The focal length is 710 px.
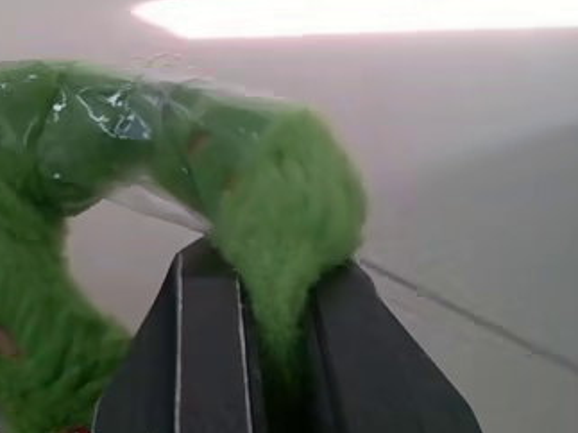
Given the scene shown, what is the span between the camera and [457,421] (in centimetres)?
6.6

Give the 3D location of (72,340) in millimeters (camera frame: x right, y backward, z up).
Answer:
(-29, -91, -17)

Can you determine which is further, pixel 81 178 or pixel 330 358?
pixel 81 178

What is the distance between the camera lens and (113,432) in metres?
0.06

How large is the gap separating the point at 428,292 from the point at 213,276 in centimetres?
22.9

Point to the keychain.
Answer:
(81, 228)

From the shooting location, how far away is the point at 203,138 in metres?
0.09

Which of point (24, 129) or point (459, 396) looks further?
point (24, 129)

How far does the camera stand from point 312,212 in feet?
0.26

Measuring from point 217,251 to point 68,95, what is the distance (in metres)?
0.04

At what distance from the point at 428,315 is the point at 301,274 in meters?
0.22

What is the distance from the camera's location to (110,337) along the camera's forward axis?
0.09 metres

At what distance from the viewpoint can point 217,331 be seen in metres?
0.07

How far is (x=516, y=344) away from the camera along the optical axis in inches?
11.28

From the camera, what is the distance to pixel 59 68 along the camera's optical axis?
0.335 ft

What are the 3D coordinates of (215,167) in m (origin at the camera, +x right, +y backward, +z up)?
(-0.009, -0.087, 0.006)

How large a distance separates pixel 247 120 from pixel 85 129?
0.02m

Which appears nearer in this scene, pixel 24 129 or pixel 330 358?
pixel 330 358
